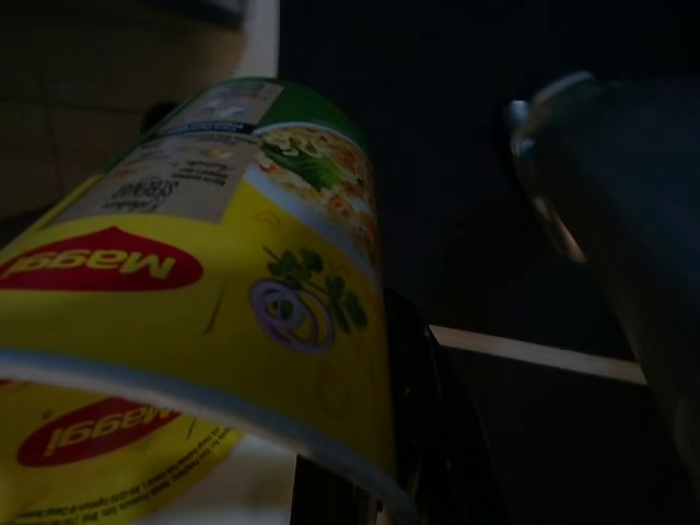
### If you measured straight from the spot at <342, 319> to the spot at <333, 308> with a ruler, what would you get? A rough figure will do. Tell me briefly.
Approximately 2mm.

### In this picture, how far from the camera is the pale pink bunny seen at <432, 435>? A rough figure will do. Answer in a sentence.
I don't see the pale pink bunny anywhere in the frame.

### Is there a yellow-and-green Maggi noodle cup in view? True or false?
true

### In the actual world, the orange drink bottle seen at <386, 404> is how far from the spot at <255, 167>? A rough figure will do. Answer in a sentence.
I can't see the orange drink bottle here.

